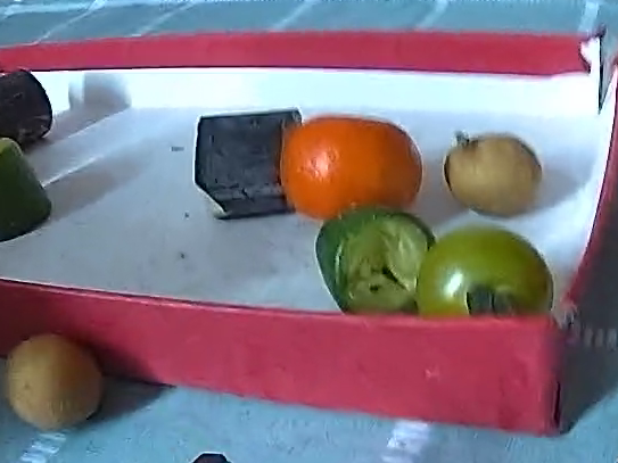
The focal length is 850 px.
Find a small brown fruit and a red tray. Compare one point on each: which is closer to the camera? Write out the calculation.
Small brown fruit: pixel (492, 174), depth ≈ 26.8 cm
Red tray: pixel (264, 328), depth ≈ 19.3 cm
Comparison: 19.3 < 26.8
Closer: red tray
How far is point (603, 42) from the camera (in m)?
0.327
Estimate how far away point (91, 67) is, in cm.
38.8
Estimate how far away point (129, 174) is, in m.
0.328
